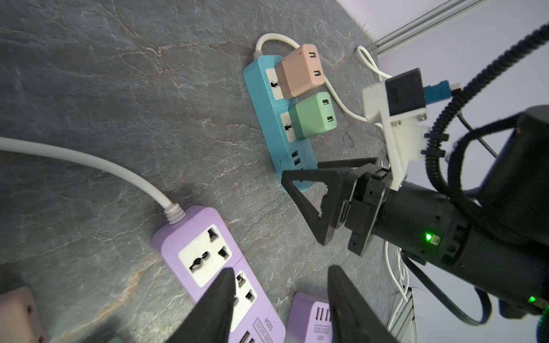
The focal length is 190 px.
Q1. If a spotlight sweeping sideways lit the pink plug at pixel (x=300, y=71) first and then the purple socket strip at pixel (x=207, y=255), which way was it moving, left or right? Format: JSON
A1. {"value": "left"}

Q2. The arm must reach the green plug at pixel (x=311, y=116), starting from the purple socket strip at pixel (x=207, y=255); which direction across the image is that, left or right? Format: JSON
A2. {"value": "right"}

